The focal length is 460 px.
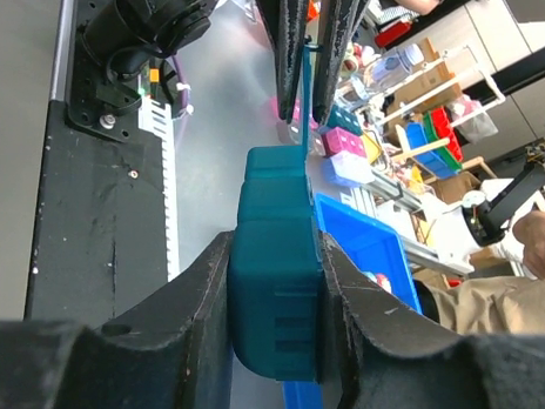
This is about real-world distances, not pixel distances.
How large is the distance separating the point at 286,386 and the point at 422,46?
407.1 centimetres

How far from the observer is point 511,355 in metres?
0.04

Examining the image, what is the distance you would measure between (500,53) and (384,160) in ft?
7.51

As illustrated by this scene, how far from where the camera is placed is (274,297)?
0.363 ft

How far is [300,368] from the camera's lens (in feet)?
0.38

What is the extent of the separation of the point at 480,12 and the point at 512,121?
1.03 m

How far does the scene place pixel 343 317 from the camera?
8.8 centimetres

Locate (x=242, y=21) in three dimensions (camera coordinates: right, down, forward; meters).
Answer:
(-0.048, -0.294, 0.724)

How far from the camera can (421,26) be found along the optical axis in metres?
4.31

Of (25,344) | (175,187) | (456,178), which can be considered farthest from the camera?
(456,178)

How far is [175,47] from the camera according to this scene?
387mm

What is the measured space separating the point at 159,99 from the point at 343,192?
1.190ft

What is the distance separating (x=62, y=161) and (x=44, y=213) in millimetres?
51

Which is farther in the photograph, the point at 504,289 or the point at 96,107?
the point at 504,289

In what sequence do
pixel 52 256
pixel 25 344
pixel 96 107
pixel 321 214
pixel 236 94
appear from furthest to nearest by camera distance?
pixel 236 94 → pixel 321 214 → pixel 96 107 → pixel 52 256 → pixel 25 344

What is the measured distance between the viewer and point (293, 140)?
640 millimetres

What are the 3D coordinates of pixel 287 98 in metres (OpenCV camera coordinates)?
(0.005, -0.037, 0.158)

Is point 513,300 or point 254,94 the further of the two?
point 513,300

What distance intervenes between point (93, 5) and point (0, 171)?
8.62 inches

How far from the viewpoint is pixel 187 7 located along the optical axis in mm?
352

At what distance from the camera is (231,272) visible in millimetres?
112

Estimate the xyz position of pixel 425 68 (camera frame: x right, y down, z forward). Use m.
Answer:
(1.085, -0.960, 3.197)

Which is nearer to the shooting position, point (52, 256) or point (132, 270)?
point (52, 256)
